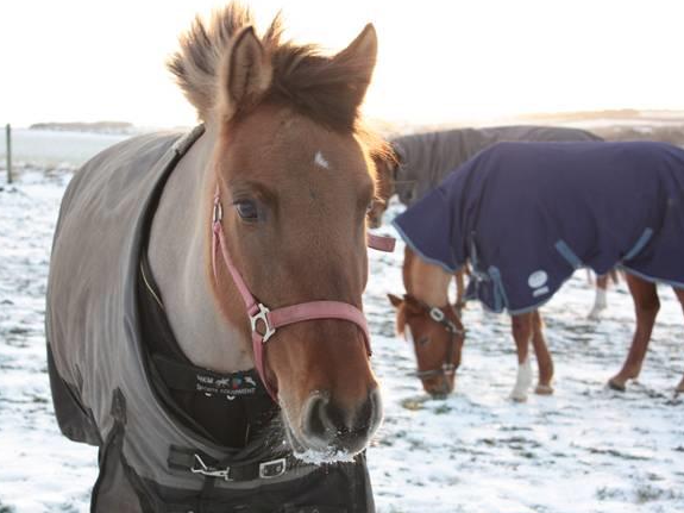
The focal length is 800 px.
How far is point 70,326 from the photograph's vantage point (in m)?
2.65

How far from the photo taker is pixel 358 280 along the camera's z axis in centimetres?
177

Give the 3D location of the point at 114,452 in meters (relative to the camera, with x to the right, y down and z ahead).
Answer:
(-0.61, 0.52, 2.12)

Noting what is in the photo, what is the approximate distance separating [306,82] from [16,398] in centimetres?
361

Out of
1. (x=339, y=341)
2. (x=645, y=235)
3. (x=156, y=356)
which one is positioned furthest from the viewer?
(x=645, y=235)

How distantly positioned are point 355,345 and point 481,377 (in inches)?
181

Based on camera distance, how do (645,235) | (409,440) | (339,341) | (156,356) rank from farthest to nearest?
1. (645,235)
2. (409,440)
3. (156,356)
4. (339,341)

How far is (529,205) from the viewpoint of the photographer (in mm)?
5481

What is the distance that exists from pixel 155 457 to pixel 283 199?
809 millimetres

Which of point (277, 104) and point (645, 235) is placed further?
point (645, 235)

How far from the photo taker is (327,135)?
1.85m

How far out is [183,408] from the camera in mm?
2086

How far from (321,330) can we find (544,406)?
4.13 metres

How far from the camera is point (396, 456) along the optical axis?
4.33 m

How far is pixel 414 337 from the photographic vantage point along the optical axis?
5801 mm

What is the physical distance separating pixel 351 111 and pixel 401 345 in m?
4.95

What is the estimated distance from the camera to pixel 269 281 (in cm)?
174

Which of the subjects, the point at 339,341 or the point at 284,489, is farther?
the point at 284,489

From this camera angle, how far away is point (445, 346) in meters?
5.67

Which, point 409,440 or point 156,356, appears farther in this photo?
point 409,440

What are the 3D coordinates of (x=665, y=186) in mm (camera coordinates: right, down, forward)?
(2236, -485, 5586)

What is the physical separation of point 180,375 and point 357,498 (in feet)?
1.99

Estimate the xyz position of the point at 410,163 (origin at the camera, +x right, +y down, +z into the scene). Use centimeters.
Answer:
(80, -108, 934)
